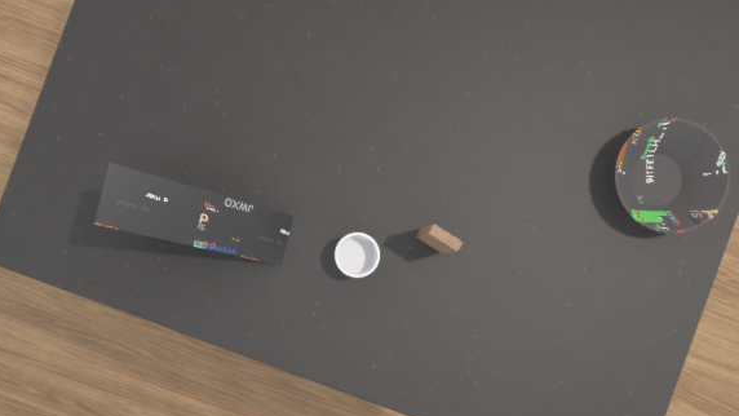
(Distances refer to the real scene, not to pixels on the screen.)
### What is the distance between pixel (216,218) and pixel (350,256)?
15.9 centimeters.

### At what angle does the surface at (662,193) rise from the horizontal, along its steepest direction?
0°.

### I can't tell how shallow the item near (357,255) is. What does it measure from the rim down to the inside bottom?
2.4 centimeters.

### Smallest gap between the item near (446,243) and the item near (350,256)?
4.8 centimeters.

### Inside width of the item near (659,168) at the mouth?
12.1 centimeters.

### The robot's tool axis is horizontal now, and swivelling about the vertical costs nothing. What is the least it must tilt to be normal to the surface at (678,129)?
45°.

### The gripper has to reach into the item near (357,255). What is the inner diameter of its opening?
4.4 centimeters.

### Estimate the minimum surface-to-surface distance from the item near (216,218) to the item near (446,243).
14.5 centimeters.

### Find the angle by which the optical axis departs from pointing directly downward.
7°.

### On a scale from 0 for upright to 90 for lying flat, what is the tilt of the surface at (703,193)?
45°.

